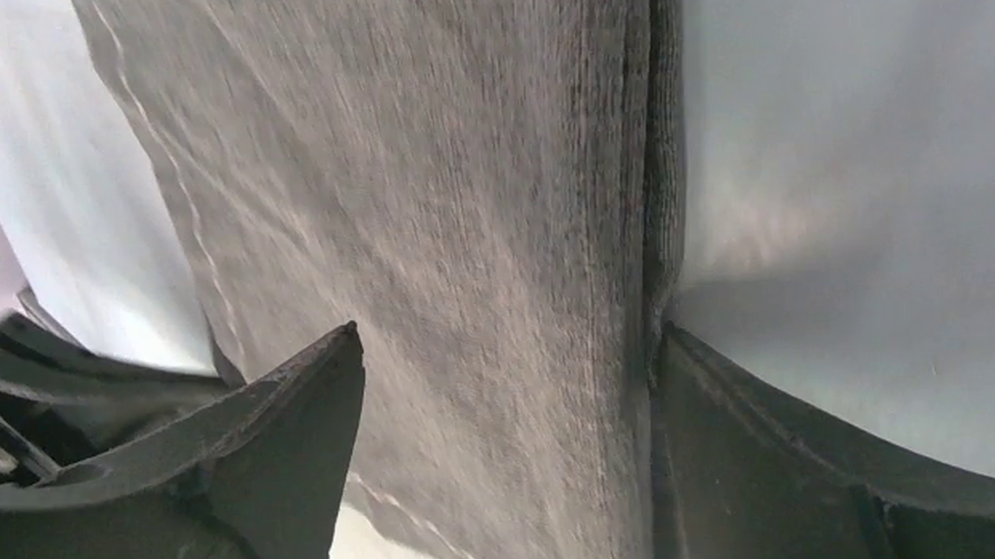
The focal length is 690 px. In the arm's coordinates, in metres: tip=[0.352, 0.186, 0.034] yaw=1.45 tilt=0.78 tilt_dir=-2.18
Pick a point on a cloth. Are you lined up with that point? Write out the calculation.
Cloth: pixel (385, 42)
Going straight down, the gripper lands at: (555, 306)
Gap right in the picture ≈ -0.055 m
Gap up in the picture ≈ 0.051 m
Picture right, in the arm's axes = (cos(yaw), sin(yaw)) = (cos(1.45), sin(1.45)) = (0.121, 0.993)
Picture up, in the arm's axes = (-sin(yaw), cos(yaw)) = (-0.993, 0.121)
Move = gap right × picture right + gap up × picture up = -0.055 × (0.121, 0.993) + 0.051 × (-0.993, 0.121) = (-0.057, -0.048) m
Target = tip + move = (0.352, 0.186) + (-0.057, -0.048) = (0.295, 0.138) m
Distance to move = √((-0.057)² + (-0.048)²) = 0.075 m
Lined up (within 0.02 m)? 0.075 ≥ 0.02, so no
